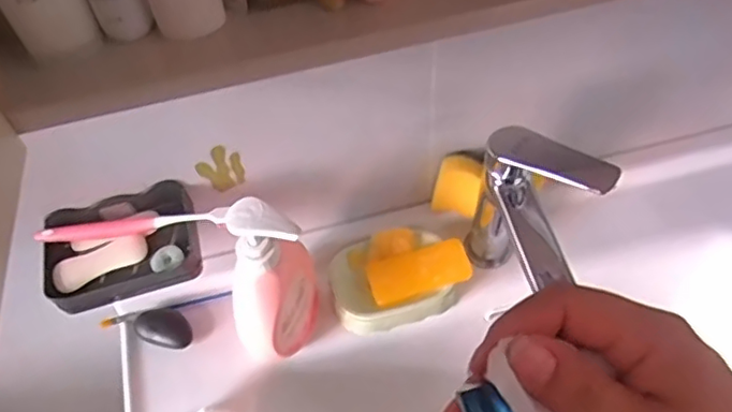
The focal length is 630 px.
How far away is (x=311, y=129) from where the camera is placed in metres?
0.591

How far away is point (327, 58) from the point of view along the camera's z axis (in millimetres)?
435

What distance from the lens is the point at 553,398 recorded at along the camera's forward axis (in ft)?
0.767

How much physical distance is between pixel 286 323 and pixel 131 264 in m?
0.149

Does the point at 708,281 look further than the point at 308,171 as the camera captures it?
Yes

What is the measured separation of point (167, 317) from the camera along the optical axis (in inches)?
26.04

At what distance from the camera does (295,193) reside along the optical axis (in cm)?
64.3

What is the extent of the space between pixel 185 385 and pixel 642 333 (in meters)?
0.504

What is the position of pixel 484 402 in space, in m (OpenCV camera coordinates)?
(0.045, 0.074, 0.238)

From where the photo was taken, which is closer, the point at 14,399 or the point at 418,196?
the point at 418,196

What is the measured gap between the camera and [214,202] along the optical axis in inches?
24.36

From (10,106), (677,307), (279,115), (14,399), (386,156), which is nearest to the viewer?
(10,106)

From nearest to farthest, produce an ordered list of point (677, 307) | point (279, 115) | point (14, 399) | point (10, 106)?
point (10, 106) → point (279, 115) → point (677, 307) → point (14, 399)

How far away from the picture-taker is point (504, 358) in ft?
0.757

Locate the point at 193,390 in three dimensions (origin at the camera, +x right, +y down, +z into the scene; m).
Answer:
(-0.173, 0.185, 0.634)

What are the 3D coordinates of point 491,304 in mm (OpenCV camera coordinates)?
(138, 109, 700)

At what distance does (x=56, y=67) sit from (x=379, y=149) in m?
0.321

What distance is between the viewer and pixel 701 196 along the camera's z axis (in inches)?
28.26

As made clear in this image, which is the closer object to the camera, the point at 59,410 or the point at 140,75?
the point at 140,75

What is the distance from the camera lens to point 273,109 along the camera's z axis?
0.571 metres

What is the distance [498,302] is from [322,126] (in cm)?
28.1

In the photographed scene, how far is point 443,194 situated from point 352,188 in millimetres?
99

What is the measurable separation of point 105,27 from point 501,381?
31.7 centimetres
